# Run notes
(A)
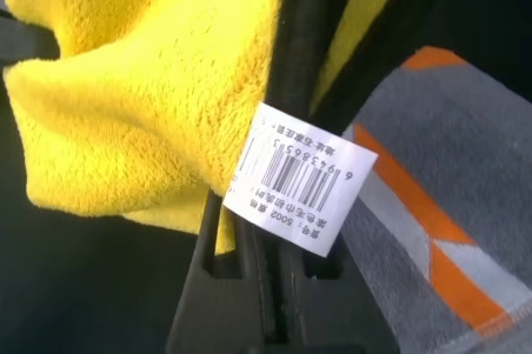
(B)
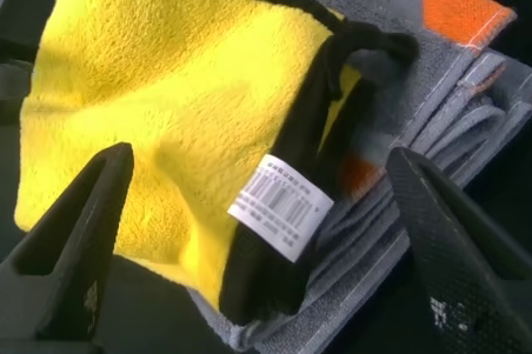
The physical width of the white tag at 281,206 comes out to 27 mm.
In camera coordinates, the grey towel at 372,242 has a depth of 174 mm.
